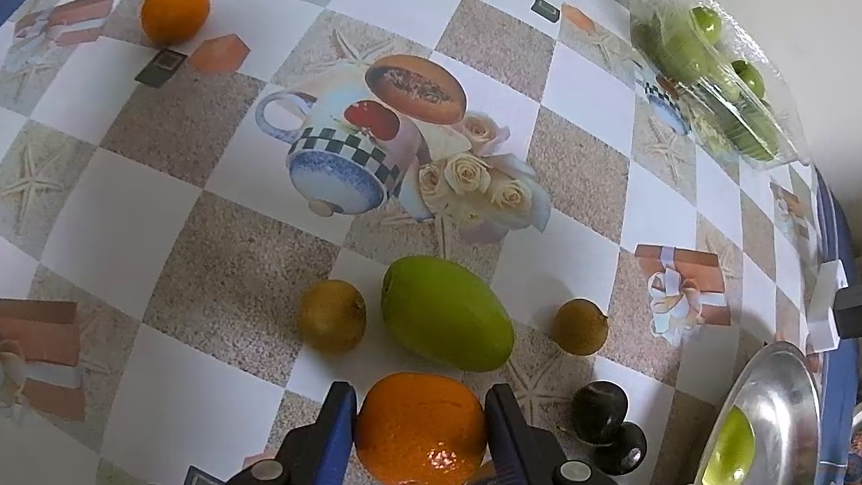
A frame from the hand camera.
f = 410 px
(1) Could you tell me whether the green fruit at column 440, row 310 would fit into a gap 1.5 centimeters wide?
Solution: no
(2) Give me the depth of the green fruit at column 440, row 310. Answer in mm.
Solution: 140 millimeters
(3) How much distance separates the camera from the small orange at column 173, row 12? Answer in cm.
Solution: 14.2 centimeters
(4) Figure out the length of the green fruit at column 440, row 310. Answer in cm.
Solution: 5.2 centimeters
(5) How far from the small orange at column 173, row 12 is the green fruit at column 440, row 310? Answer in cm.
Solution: 19.1 centimeters
